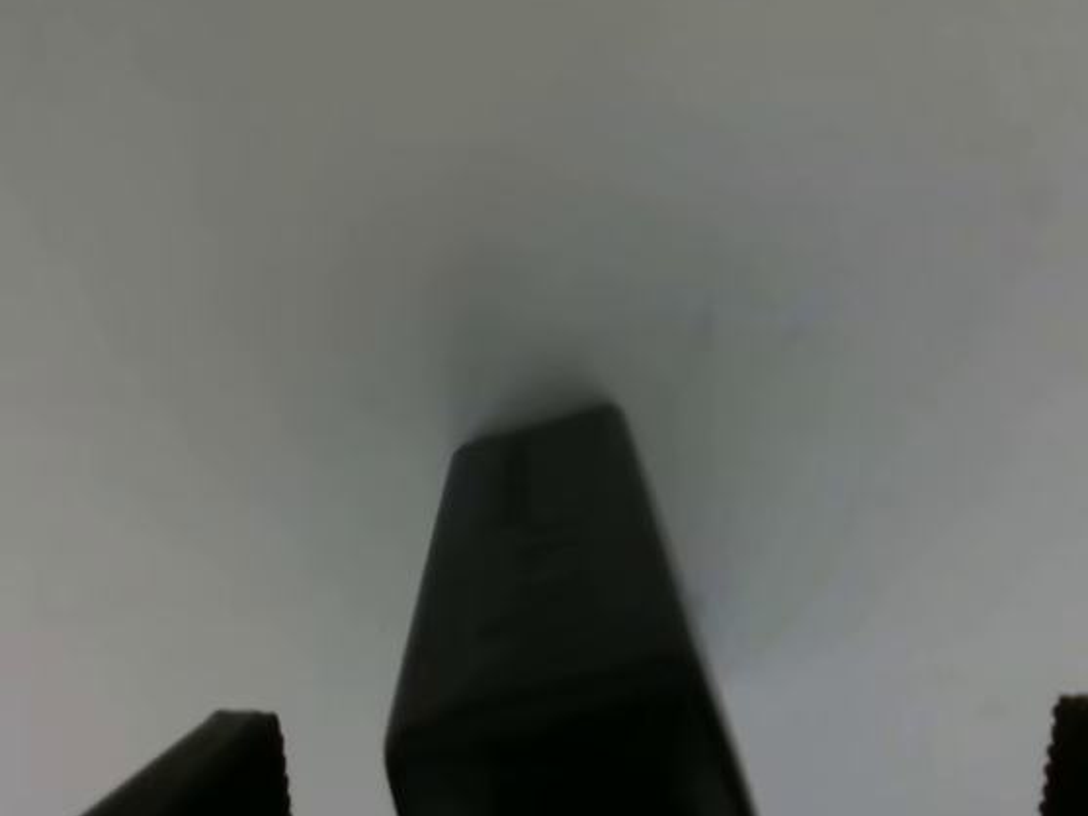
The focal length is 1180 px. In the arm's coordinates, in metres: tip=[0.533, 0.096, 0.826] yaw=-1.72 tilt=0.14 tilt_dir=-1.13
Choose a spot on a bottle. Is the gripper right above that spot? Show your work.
Bottle: at (557, 662)
Going straight down, the gripper lands at: (667, 738)
Gap right in the picture ≈ -0.011 m
Gap up in the picture ≈ 0.005 m
Picture right, in the arm's axes = (cos(yaw), sin(yaw)) = (cos(-1.72), sin(-1.72)) = (-0.149, -0.989)
Picture up, in the arm's axes = (-sin(yaw), cos(yaw)) = (0.989, -0.149)
Move = gap right × picture right + gap up × picture up = -0.011 × (-0.149, -0.989) + 0.005 × (0.989, -0.149) = (0.007, 0.010) m
New position = tip + move = (0.533, 0.096) + (0.007, 0.010) = (0.540, 0.106) m
Distance to move = √(0.007² + 0.010²) = 0.012 m
Lined up (within 0.02 m)? 0.012 < 0.02, so yes
